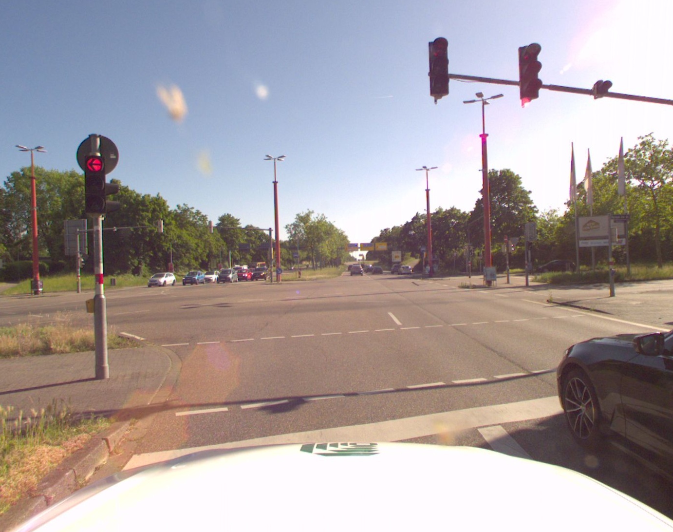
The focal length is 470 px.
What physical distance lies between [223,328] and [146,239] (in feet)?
182

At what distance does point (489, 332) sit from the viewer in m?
11.0

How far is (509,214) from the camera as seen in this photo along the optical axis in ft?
203

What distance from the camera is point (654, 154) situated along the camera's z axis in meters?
35.5

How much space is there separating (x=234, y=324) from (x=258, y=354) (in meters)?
4.63

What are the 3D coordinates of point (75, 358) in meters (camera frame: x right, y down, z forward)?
(-4.69, 1.65, 8.46)

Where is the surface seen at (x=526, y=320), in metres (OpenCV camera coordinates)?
(5.14, 1.46, 12.84)

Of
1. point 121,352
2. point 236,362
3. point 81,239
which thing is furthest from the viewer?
point 81,239

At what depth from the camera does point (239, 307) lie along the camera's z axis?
18376 mm

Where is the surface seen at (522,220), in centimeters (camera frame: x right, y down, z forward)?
(2450, -592, 6228)

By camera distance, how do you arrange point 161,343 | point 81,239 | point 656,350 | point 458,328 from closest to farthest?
point 656,350 → point 161,343 → point 458,328 → point 81,239

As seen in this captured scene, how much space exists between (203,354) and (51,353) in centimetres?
319

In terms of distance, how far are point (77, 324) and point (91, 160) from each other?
460cm

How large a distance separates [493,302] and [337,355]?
1180 cm

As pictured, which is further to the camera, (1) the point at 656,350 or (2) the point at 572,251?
(2) the point at 572,251

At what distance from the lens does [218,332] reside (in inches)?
452

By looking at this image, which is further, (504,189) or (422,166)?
(504,189)

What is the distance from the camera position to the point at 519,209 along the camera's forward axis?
6275 cm

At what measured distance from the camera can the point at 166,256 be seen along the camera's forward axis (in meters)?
78.4

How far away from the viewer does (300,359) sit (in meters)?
8.01

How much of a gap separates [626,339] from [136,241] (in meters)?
66.6

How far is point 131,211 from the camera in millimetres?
64524

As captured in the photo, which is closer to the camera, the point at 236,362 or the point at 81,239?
the point at 236,362
